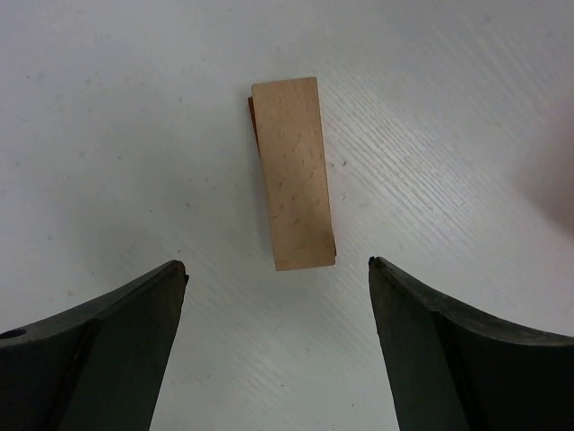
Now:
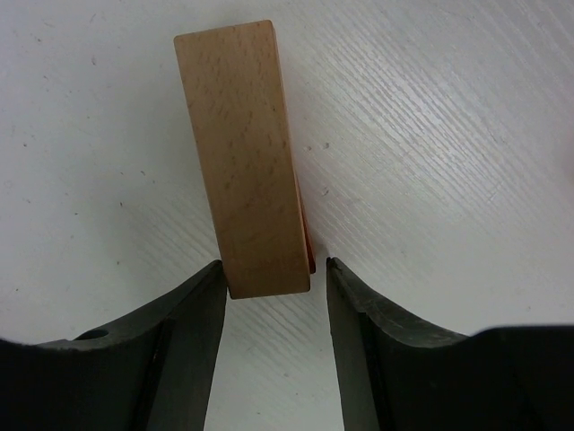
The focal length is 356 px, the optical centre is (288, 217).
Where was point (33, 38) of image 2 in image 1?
[139, 83]
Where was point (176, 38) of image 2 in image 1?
[253, 85]
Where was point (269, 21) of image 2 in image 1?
[314, 77]
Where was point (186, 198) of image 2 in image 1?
[238, 201]
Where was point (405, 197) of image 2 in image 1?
[401, 203]
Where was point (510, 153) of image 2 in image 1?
[475, 172]
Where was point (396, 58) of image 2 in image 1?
[394, 104]
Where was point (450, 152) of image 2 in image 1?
[432, 170]
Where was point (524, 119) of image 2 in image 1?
[482, 148]
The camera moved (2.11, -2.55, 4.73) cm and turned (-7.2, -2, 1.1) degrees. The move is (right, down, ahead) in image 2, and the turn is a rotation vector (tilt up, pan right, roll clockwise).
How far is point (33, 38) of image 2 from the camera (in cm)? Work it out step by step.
In image 1: (139, 83)
Lens distortion: small
Corrected for the turn = (139, 83) rotated by (7.2, 2, -1.1) degrees = (142, 34)
Shift in x = 142 - 33 = 109 px
Pixels from centre = 142 - 288 = -146 px
Depth = (focal length · move right - pixels from centre · move ahead) / shift = (356 · 2.11 - (-146) · 4.73) / 109 = (751.16 - (-690.58)) / 109 = 1441.74 / 109 = 13.2 cm
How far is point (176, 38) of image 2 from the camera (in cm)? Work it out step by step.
In image 1: (253, 85)
Lens distortion: small
Corrected for the turn = (253, 85) rotated by (7.2, 2, -1.1) degrees = (261, 32)
Shift in x = 261 - 176 = 85 px
Pixels from centre = 261 - 288 = -27 px
Depth = (focal length · move right - pixels from centre · move ahead) / shift = (356 · 2.11 - (-27) · 4.73) / 85 = (751.16 - (-127.71)) / 85 = 878.87 / 85 = 10.3 cm
